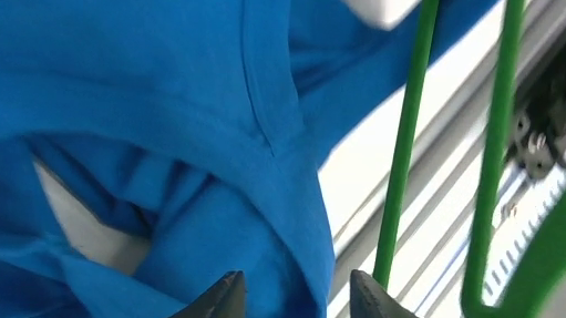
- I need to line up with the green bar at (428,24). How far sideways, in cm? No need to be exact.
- right by 6 centimetres
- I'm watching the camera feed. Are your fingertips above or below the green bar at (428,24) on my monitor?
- below
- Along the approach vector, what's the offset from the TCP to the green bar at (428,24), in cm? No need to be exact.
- 10 centimetres
